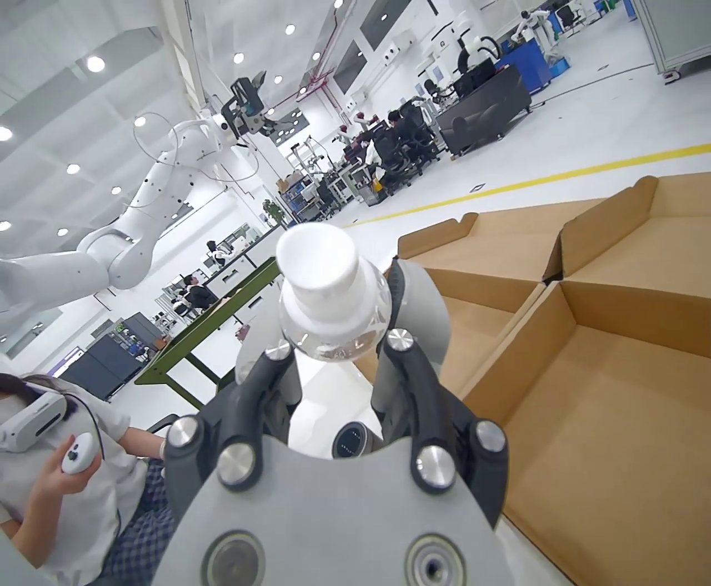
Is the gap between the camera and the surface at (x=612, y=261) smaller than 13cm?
no
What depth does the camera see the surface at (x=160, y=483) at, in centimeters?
66.9cm
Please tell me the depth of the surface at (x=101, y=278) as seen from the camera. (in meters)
0.492m
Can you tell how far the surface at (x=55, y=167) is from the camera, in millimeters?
3688mm
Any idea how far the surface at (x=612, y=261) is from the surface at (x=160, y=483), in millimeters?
1037mm
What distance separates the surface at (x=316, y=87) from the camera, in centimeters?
674.6cm
